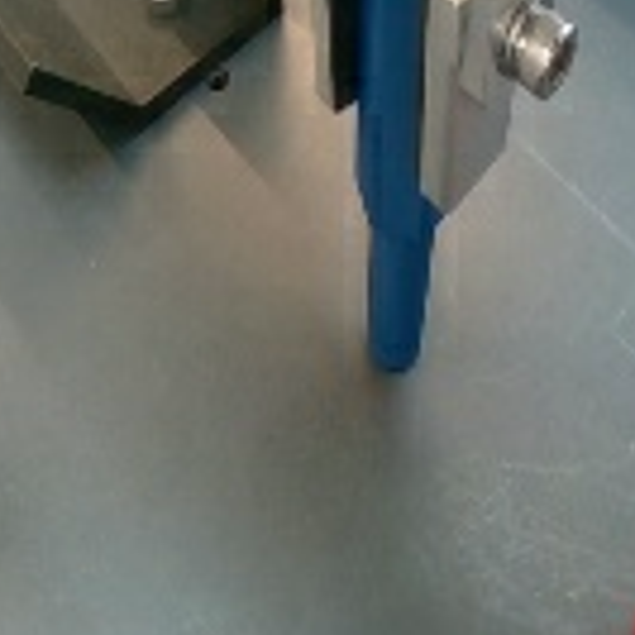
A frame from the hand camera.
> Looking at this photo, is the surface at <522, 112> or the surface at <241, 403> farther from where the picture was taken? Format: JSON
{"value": "surface at <522, 112>"}
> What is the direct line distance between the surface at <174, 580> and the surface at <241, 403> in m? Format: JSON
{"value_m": 0.037}
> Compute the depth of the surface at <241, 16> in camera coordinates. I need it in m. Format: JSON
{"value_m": 0.240}
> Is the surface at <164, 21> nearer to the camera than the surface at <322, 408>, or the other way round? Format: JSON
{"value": "surface at <322, 408>"}
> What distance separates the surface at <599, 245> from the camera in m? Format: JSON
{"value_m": 0.214}
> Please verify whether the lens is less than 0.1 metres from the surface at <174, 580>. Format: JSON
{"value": false}
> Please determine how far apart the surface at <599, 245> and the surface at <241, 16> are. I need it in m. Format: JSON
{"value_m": 0.125}
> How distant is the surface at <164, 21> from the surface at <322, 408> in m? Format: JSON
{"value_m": 0.112}
